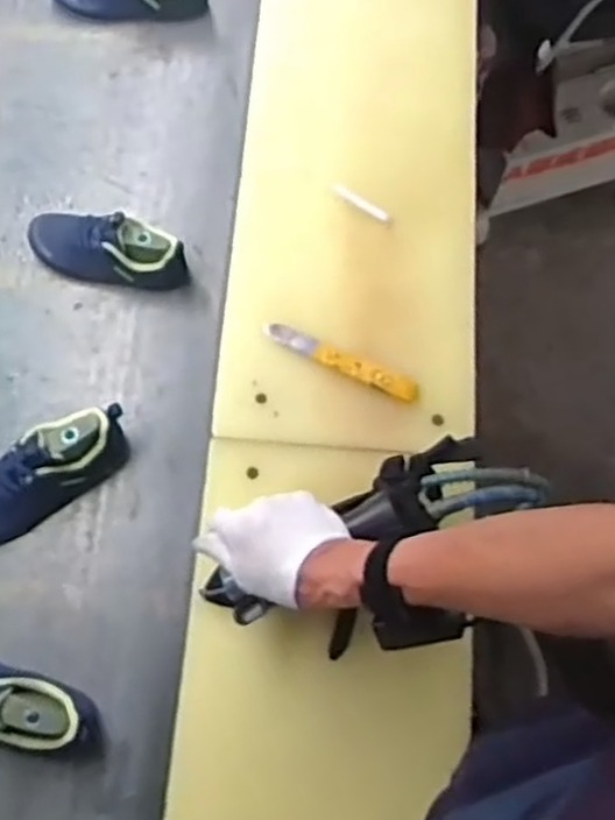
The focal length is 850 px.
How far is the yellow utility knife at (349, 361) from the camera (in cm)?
87.9
